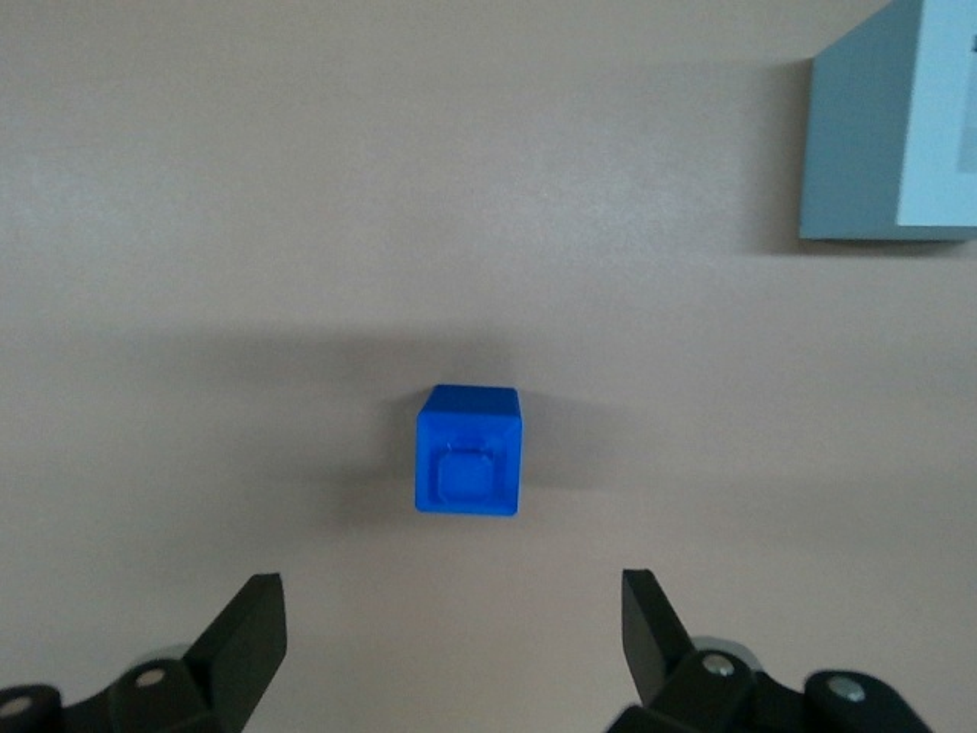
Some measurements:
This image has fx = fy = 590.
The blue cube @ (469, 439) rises 3 inches from the table.
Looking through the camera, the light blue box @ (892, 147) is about 9 inches away.
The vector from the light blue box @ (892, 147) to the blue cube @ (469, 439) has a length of 8 inches.
